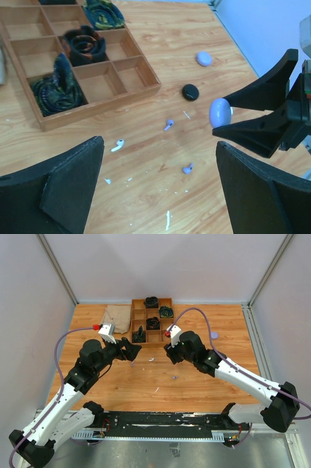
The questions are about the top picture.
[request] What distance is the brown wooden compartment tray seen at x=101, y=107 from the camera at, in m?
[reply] about 0.407 metres
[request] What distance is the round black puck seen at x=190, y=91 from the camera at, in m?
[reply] about 0.540 metres
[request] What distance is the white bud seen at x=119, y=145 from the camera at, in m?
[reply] about 0.415 metres
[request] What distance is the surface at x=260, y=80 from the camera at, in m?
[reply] about 0.268 metres
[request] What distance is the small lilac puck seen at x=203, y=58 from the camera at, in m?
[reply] about 0.625 metres
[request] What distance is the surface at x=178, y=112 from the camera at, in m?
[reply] about 0.517 metres
